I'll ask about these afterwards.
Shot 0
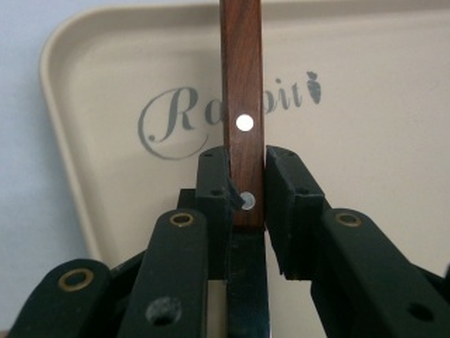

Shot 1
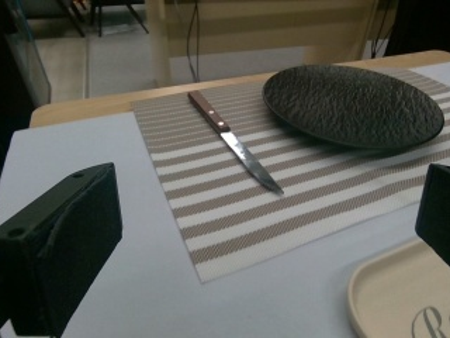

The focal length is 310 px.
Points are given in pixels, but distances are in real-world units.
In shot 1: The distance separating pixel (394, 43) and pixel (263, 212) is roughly 141.1 cm.
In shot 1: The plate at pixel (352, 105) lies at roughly 37.8 cm from the camera.
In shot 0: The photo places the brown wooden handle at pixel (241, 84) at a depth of 9.7 cm.
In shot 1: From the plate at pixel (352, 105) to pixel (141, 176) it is 27.0 cm.
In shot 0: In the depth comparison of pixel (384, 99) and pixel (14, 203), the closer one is pixel (14, 203).
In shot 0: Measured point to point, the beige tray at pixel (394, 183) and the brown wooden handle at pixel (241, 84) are 10.8 cm apart.
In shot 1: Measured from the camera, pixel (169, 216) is 24.7 cm away.
